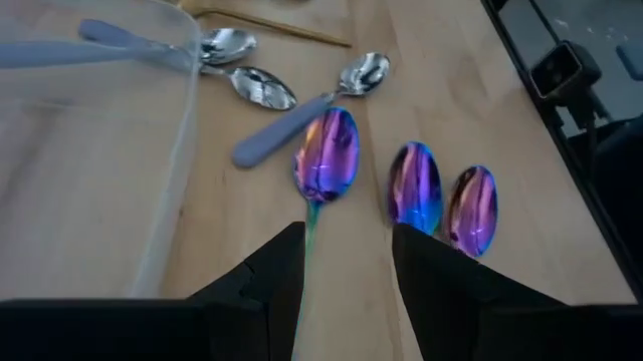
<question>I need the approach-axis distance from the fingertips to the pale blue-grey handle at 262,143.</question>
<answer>Estimated 0.114 m.</answer>
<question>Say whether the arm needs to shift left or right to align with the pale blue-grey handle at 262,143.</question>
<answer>Hmm, left.</answer>
